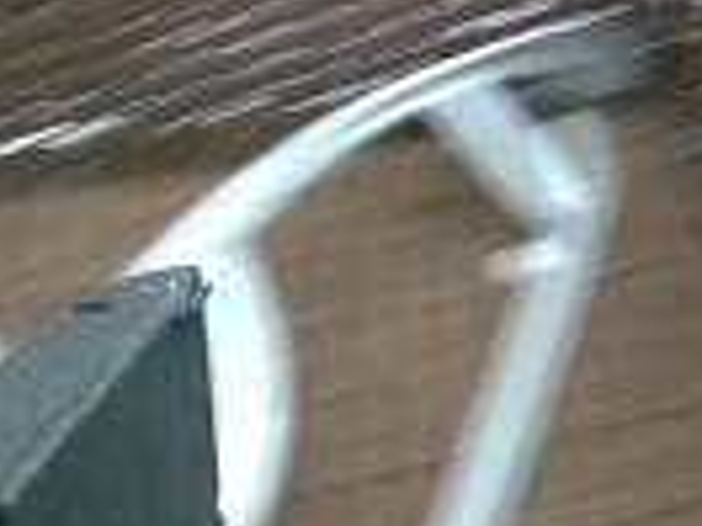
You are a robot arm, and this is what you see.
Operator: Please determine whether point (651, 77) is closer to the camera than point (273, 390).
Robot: No.
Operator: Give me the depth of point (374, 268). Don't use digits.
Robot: Thirty-three centimetres.
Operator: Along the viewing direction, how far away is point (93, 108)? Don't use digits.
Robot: Thirty-five centimetres.
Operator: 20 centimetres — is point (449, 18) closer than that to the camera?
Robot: No.
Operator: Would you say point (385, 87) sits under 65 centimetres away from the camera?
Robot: Yes.
